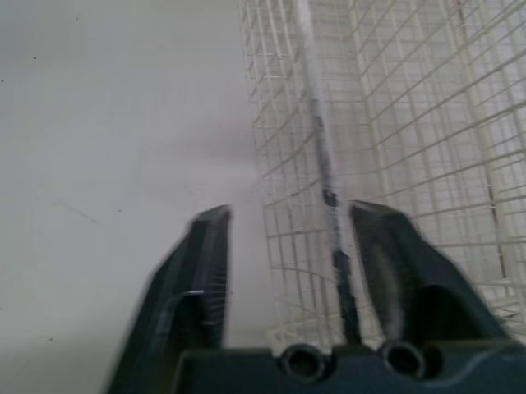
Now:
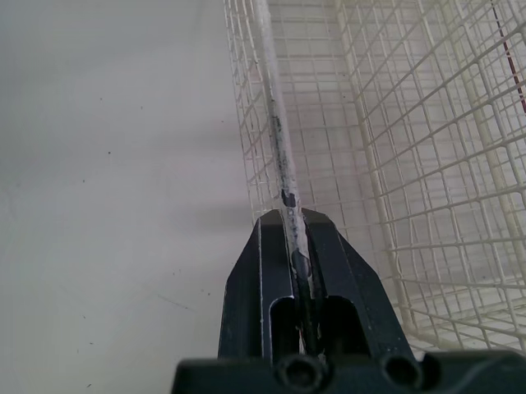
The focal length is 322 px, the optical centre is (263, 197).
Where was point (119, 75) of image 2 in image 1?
out of view
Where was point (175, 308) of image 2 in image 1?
[77, 225]
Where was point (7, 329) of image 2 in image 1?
out of view
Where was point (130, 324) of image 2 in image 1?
[25, 235]
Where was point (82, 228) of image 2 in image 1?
out of view
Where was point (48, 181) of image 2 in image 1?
out of view
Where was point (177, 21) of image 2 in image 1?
out of view
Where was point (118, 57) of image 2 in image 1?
out of view
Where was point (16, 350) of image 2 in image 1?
out of view
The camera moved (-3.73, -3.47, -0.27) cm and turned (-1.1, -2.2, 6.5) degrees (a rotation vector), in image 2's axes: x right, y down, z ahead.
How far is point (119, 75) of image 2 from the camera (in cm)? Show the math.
Same point in image 1: out of view, so can't triangulate
Depth by eye ≈ 17.3 cm
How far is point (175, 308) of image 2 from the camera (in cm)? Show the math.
Same point in image 1: (77, 225)
Lens distortion: small
Without the rotation = (77, 225) rotated by (1.1, 2.2, -6.5) degrees = (97, 238)
Parallax in x = 97 − 175 = -78 px
Pixels from centre = 97 − 263 = -166 px
Depth = (focal length × move right − pixels from centre × move ahead) ÷ parallax = (322 × (-3.73) − (-166) × (-0.27)) ÷ (-78) = (-1201.06 − 44.82) ÷ (-78) = -1245.88 ÷ (-78) = 16.0 cm
